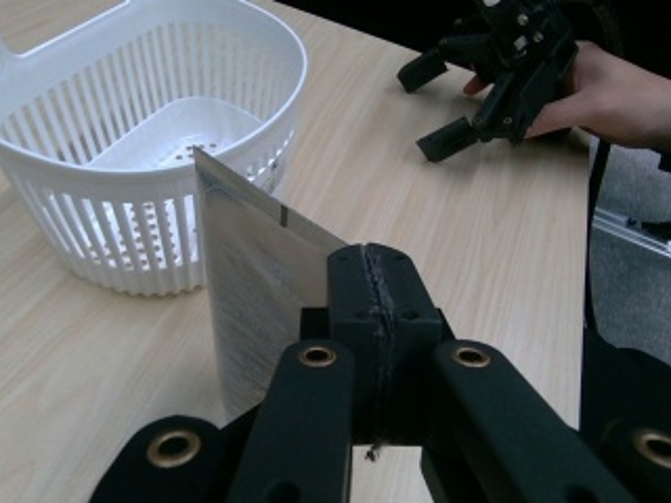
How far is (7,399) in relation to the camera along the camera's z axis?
0.671 feet

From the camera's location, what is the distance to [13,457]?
19.1 centimetres

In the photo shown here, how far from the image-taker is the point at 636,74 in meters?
0.34

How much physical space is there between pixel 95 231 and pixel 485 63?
0.32m

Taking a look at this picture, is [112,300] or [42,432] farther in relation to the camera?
[112,300]

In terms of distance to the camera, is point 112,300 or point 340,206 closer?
point 112,300

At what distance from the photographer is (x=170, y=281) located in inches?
9.28

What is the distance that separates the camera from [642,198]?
55.34 inches

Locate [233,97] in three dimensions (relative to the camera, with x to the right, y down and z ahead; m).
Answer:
(-0.069, -0.104, 0.306)

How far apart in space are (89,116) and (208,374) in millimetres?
155

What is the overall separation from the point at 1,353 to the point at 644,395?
16.98 inches

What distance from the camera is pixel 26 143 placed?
21.4cm

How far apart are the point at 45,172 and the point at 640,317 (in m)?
1.29

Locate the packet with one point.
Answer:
(248, 283)

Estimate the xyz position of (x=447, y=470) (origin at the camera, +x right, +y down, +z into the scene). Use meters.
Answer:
(0.017, 0.034, 0.071)

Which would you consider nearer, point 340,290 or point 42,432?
point 340,290

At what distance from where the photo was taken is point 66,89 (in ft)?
0.74

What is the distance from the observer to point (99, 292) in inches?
9.64
